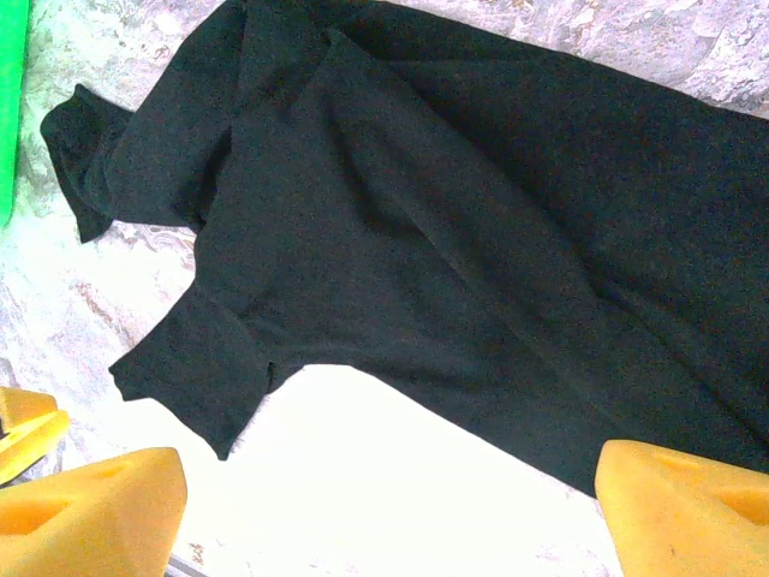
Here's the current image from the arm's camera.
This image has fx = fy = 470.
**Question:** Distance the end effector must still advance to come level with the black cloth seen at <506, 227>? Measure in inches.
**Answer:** ~6.1 inches.

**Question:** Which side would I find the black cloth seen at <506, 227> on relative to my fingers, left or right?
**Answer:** Right.

